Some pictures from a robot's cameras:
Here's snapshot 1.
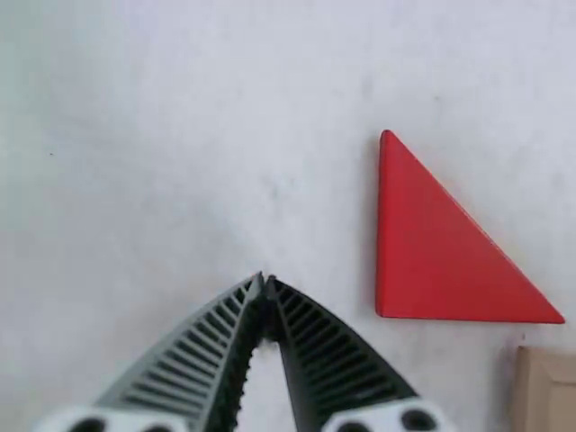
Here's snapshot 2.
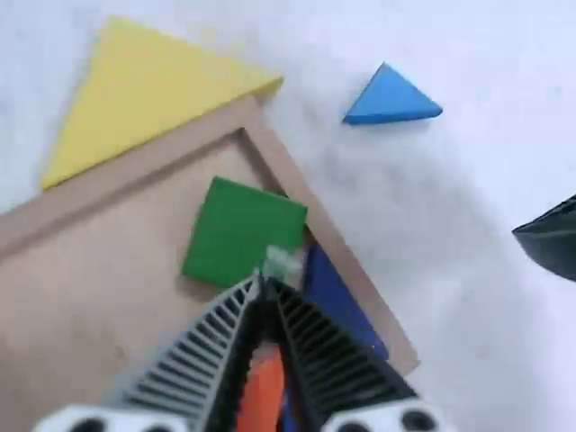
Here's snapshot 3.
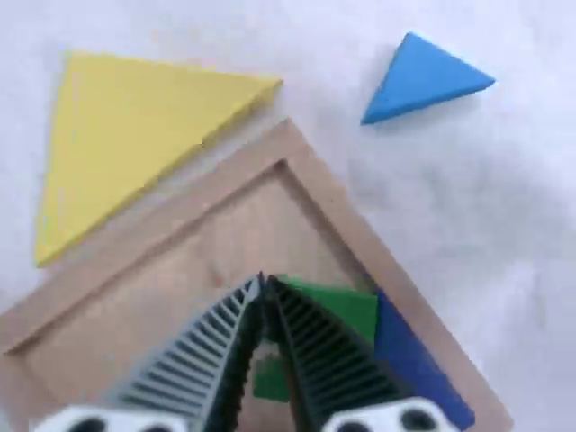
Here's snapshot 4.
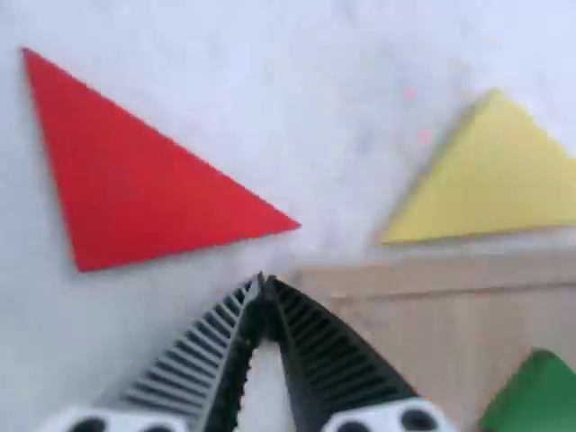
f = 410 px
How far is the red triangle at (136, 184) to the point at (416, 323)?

About 10.1 cm

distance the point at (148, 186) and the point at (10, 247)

About 4.5 cm

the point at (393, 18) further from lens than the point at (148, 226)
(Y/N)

Y

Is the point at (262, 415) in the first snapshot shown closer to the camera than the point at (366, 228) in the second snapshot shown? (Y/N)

Y

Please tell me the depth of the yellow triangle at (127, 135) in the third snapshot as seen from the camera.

About 12.7 cm

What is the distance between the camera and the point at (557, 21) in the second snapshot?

About 21.9 cm

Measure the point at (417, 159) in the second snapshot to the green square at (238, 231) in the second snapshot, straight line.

About 8.8 cm

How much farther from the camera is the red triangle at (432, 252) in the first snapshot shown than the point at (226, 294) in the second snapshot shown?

2.9 cm

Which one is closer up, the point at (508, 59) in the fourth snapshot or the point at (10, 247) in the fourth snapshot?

The point at (10, 247) in the fourth snapshot

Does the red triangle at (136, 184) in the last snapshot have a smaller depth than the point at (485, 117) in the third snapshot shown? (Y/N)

Y

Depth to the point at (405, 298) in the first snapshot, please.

About 13.9 cm

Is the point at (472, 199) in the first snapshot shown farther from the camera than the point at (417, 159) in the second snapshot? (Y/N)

N

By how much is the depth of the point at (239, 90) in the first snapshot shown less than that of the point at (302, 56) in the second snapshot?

2.6 cm

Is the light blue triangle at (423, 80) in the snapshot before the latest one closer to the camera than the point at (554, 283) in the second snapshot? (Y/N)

Y

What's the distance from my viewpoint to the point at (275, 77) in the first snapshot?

About 15.2 cm

